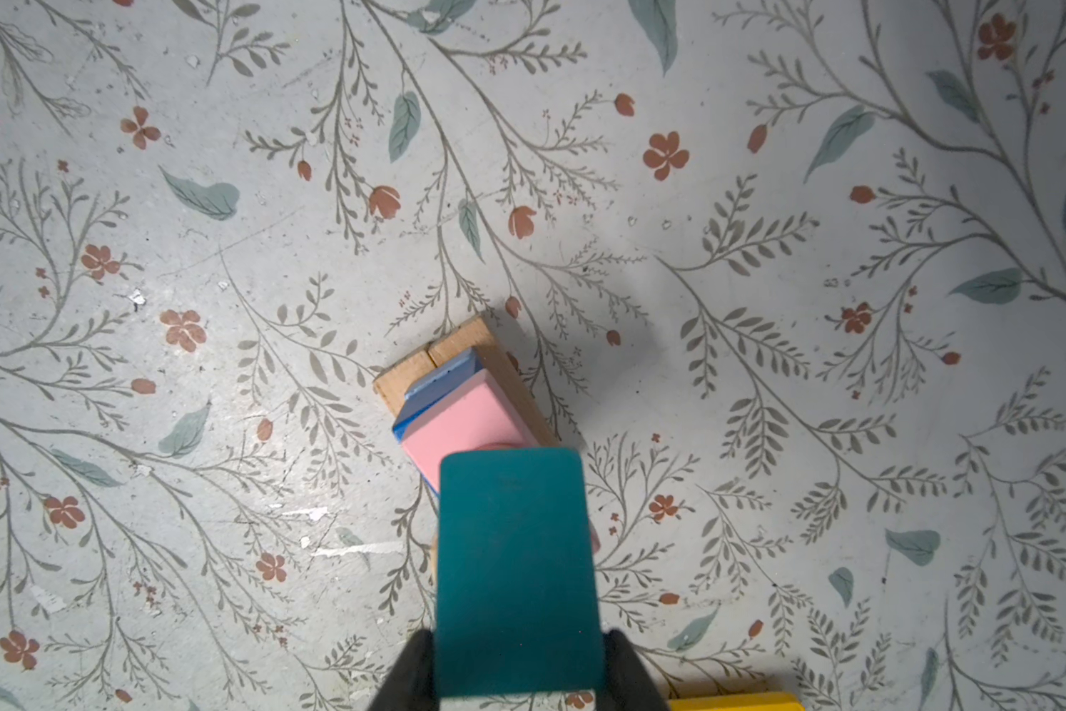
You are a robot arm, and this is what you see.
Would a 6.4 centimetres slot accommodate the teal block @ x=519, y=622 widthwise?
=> Yes
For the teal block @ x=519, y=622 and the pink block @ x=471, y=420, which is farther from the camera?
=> My answer is the pink block.
